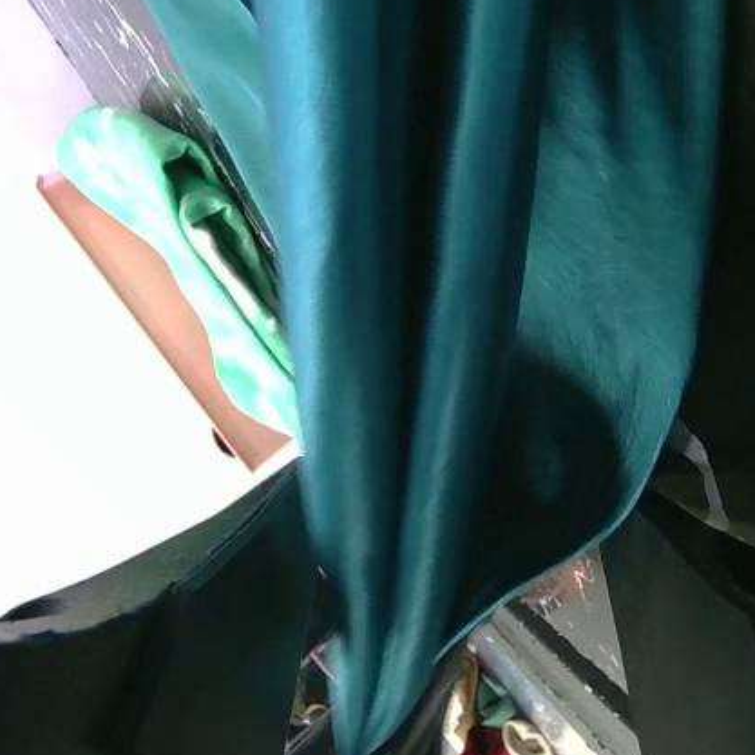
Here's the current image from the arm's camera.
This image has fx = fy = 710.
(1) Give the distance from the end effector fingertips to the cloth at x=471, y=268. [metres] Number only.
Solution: 0.073
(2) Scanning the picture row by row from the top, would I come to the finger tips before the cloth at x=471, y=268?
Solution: no
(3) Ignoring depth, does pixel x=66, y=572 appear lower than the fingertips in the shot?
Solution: yes
